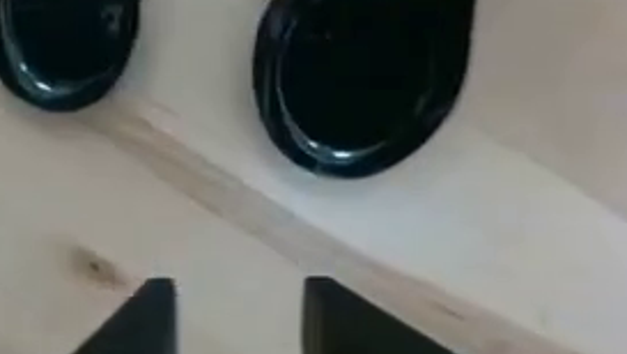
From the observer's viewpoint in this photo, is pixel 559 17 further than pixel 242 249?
No

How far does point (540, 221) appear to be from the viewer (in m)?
0.202

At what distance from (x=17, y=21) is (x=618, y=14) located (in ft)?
0.489

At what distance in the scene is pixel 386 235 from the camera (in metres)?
0.207

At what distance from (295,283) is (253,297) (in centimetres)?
1.3

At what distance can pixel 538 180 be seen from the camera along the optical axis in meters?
0.200

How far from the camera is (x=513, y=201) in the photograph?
7.93 inches

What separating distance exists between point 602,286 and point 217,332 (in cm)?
10.4

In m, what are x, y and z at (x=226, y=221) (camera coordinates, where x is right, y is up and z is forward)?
(-0.025, -0.013, 0.210)

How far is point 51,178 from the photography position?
0.213 m

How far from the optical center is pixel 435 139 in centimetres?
20.0

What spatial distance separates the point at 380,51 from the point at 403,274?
0.204 feet

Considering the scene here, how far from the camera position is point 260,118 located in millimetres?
203

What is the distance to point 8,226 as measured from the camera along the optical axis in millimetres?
218

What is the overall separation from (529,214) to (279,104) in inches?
2.75

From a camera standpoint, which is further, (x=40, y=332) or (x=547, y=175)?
(x=40, y=332)

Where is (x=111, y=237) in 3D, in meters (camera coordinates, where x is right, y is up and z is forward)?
(-0.060, -0.018, 0.215)

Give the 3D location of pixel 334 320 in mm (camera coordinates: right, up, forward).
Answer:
(2, -17, 92)

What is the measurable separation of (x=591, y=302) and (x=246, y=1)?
0.387 ft

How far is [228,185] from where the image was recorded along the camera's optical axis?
0.682 feet
